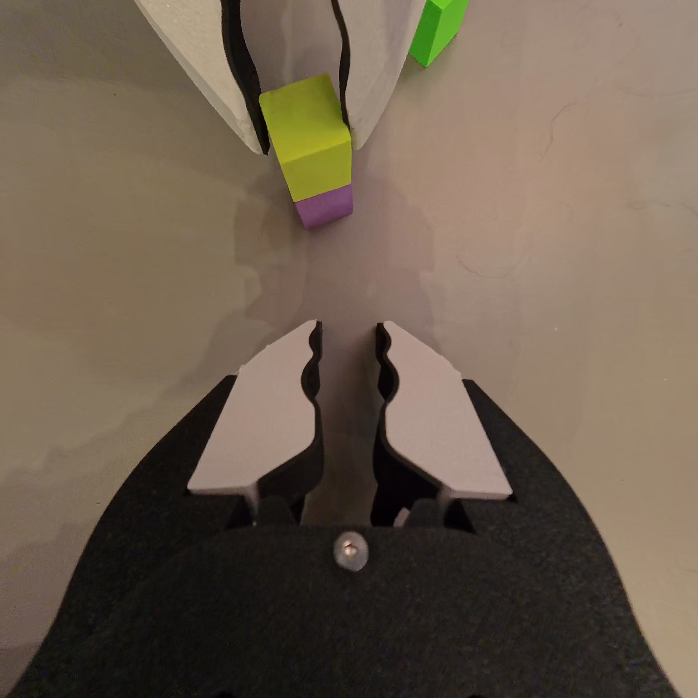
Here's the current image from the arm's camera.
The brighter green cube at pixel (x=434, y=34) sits 0.133 m from the camera.
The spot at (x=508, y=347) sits 0.147 m from the camera.
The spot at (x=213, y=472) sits 0.065 m from the camera.
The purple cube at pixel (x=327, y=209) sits 0.137 m from the camera.
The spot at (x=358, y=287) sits 0.148 m from the camera.
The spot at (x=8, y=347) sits 0.148 m from the camera.
